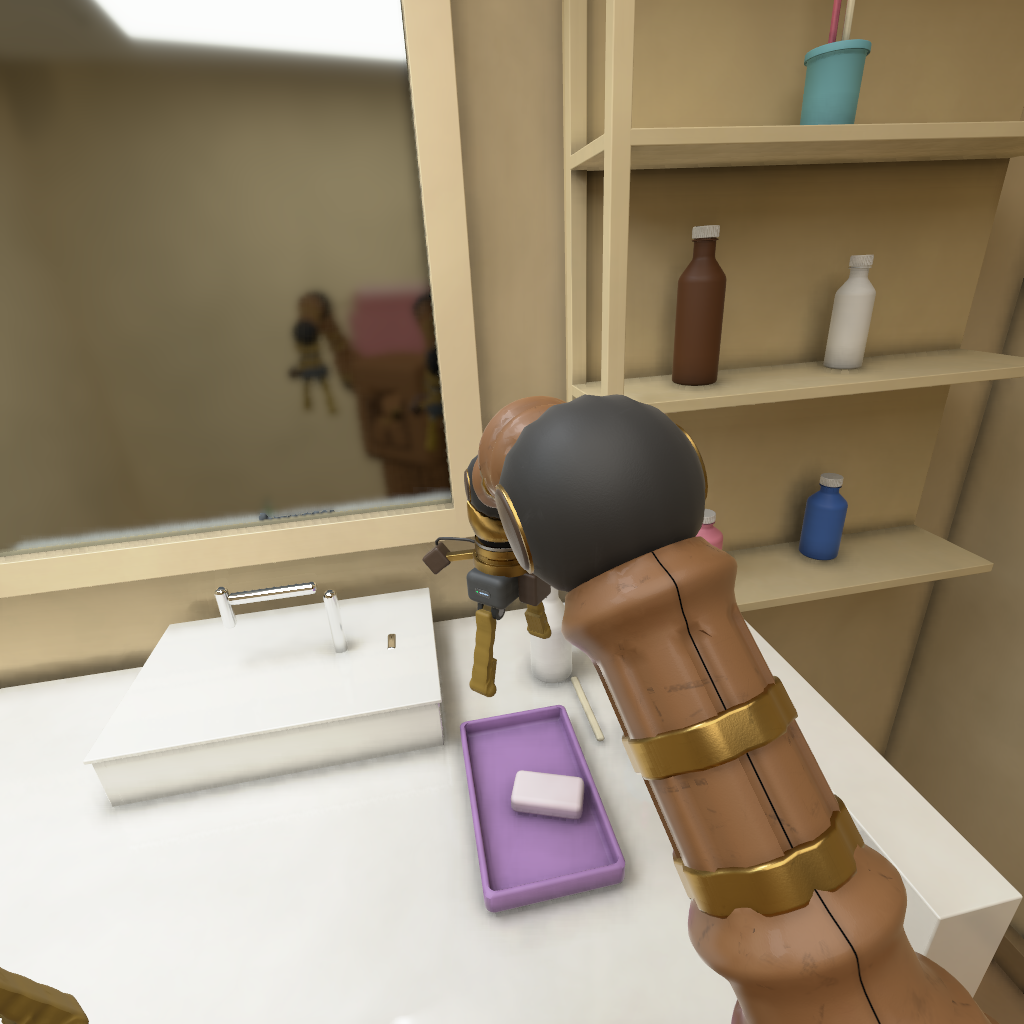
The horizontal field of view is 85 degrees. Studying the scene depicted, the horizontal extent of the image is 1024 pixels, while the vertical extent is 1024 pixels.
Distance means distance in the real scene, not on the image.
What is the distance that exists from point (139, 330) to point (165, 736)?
56.7cm

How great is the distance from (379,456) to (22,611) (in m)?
0.691

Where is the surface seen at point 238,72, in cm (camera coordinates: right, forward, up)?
(-34.8, 71.4, 56.0)

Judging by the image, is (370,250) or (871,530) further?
(871,530)

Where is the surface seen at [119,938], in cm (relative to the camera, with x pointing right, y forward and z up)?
(-42.3, 60.4, -46.0)

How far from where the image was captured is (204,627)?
3.216 feet

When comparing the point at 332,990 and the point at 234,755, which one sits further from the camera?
the point at 234,755

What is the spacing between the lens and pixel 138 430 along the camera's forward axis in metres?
0.854

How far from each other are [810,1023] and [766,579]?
91.0cm

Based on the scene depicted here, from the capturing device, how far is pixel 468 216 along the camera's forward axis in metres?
0.876

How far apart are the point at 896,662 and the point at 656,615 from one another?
1.618 metres

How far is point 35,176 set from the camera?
71.6cm

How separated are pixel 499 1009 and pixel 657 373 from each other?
85.7 cm

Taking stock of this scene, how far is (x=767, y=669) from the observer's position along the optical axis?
22.1cm

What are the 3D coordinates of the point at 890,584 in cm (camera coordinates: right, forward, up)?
(67.3, 99.7, -12.9)

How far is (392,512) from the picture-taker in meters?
0.973

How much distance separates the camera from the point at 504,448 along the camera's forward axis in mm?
317

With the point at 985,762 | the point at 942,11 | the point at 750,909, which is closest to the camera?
the point at 750,909

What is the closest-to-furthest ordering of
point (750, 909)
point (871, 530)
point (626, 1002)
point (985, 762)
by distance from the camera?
point (750, 909) < point (626, 1002) < point (871, 530) < point (985, 762)

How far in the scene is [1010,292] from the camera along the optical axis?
1.109 meters

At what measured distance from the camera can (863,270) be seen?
86.3cm

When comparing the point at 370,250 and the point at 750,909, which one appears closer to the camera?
the point at 750,909

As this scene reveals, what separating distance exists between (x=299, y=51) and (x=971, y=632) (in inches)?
66.92
